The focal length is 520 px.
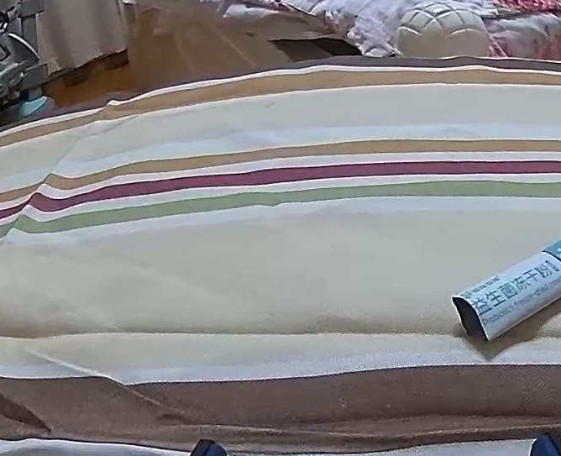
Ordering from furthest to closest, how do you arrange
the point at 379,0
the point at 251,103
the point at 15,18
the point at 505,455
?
the point at 15,18, the point at 379,0, the point at 251,103, the point at 505,455

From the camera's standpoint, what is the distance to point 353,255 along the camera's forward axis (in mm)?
193

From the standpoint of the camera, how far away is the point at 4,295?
20.8 centimetres

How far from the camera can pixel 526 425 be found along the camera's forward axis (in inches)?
4.93

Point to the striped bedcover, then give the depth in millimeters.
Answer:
[220,273], 198 millimeters

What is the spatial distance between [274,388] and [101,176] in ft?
0.58

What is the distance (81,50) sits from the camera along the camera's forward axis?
2.49 meters

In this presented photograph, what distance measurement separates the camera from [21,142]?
1.164ft

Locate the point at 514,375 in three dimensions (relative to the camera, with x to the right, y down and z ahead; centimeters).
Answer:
(7.0, 4.4, 13.9)

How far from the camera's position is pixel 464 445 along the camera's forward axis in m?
0.12

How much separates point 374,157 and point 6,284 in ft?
0.60

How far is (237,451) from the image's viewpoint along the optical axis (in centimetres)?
13.6

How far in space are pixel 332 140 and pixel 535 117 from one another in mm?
118

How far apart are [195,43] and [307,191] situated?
1.13m

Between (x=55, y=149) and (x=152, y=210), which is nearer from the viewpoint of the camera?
(x=152, y=210)

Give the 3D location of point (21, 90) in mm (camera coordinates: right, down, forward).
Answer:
(-1092, -603, 1909)

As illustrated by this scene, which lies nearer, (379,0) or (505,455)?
(505,455)

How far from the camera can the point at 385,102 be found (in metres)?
0.30
